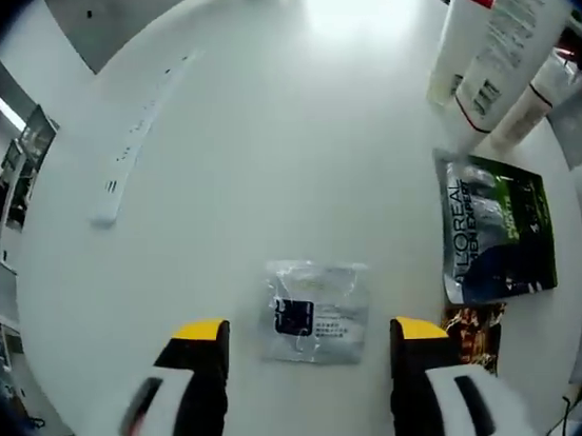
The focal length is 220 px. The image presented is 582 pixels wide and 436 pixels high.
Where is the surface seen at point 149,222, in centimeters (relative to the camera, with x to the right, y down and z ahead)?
(-12.1, 0.4, 16.1)

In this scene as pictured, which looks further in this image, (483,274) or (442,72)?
(442,72)

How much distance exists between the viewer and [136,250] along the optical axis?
15.6 cm

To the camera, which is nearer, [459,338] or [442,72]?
[459,338]

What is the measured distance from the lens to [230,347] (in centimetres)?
12.3

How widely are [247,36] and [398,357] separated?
38.5 cm

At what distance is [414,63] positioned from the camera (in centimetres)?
18.0

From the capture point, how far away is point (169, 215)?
0.524 ft

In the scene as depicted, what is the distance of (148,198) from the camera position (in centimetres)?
17.0

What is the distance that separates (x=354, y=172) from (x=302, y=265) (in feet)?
0.238

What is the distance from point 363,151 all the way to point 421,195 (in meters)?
0.052

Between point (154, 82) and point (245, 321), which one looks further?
point (154, 82)

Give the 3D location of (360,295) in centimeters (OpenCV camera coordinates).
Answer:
(4.1, 4.6, 12.2)

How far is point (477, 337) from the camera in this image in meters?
0.095

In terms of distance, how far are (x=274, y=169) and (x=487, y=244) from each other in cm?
16.6

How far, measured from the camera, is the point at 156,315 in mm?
136

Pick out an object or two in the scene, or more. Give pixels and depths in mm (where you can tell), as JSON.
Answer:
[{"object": "bronze sachet", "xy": [473, 333], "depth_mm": 97}, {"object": "clear sachet", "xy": [317, 313]}, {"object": "tube", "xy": [511, 47]}, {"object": "green pouch", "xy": [497, 230]}, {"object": "white table", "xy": [277, 126], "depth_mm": 169}]

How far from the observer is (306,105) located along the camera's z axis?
0.566 feet
